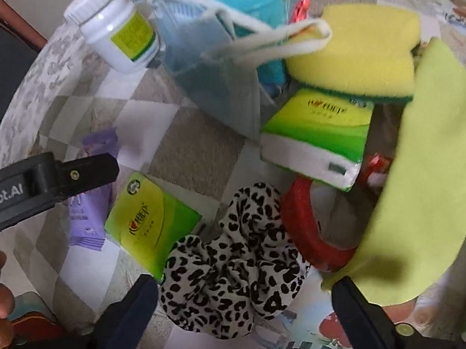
Operator: Which has the larger depth value, the leopard-print scrunchie at (238, 268) or the face mask at (213, 56)?
Robot: the leopard-print scrunchie
Operator: What would you say the width of the leopard-print scrunchie at (238, 268) is? (in mm) No need to be exact. Don't use digits.
Robot: fifty-three millimetres
Operator: From this vantage point, how far off is the lime-green cloth at (438, 174)? (in mm) No need to be exact. Don't use digits.
Robot: ninety-nine millimetres
Operator: please estimate depth for the yellow sponge at (360, 47)
(in mm) No need to be exact. Don't use digits.
Robot: one hundred nine millimetres
